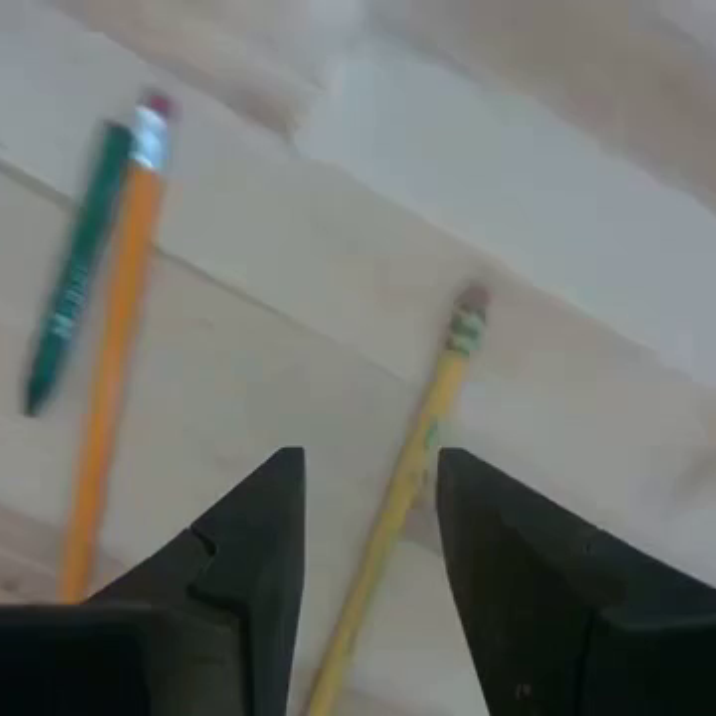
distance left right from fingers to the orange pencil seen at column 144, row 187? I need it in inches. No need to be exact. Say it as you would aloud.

left: two inches

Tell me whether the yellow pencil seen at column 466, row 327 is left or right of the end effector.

right

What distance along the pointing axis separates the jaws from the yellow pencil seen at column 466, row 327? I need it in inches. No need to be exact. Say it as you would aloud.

three inches

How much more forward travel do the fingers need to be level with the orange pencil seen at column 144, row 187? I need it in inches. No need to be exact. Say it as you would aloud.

four inches

